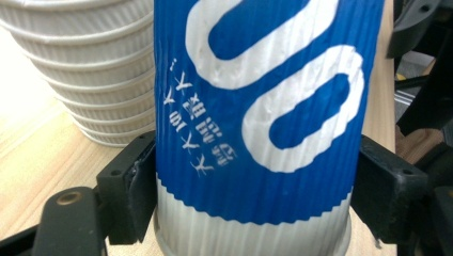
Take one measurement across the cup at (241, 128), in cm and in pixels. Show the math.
True size ≈ 5.4 cm
Endpoints: (157, 128), (360, 128)
Size in pixels = 360 - 157 = 203 px
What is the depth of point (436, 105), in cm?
34.6
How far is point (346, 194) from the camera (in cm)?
6.4
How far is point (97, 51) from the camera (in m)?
0.103
